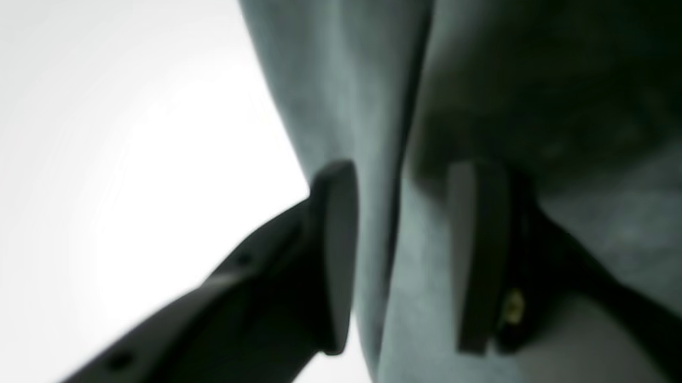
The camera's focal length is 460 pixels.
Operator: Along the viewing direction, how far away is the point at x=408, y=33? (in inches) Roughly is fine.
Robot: 5
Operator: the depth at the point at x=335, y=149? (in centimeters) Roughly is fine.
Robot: 15
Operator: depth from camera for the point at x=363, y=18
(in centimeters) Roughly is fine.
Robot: 13
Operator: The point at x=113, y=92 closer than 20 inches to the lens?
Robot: yes
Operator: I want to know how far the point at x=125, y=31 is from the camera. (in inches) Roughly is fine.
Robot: 6
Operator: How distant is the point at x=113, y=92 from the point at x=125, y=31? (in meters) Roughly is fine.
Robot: 0.02
